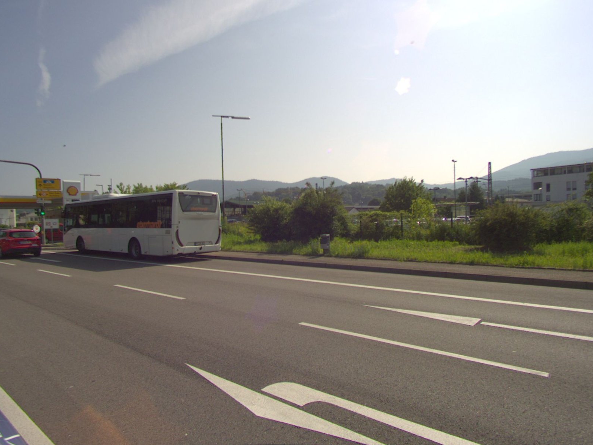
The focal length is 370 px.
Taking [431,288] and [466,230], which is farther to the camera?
[466,230]

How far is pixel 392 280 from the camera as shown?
10.2 metres

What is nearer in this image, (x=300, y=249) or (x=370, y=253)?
(x=370, y=253)

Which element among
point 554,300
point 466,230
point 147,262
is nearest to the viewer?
point 554,300

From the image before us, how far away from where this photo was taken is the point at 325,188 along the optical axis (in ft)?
60.0

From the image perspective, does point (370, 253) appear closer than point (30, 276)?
No

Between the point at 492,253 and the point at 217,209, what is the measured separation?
10925mm

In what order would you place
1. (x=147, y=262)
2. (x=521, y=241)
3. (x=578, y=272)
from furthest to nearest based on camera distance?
(x=147, y=262)
(x=521, y=241)
(x=578, y=272)

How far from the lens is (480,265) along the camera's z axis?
449 inches

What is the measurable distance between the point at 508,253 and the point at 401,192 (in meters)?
26.7

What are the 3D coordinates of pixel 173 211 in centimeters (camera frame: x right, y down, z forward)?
(-496, -45, 1458)

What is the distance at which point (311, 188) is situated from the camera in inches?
758

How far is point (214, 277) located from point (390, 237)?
11.5m

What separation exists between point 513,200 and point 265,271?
29.7ft

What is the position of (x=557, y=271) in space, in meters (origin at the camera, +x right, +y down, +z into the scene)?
(6.81, 1.25, 10.10)

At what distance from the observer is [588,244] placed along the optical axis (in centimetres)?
1212

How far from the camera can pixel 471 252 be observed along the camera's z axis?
13.7m

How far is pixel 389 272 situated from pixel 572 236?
294 inches

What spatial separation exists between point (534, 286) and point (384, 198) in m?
32.1

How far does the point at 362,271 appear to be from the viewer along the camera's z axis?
12107 millimetres

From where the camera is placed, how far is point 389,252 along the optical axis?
13.8 m

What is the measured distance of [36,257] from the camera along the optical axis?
19664 mm

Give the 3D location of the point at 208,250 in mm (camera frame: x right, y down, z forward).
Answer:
(-3825, 1189, 15859)
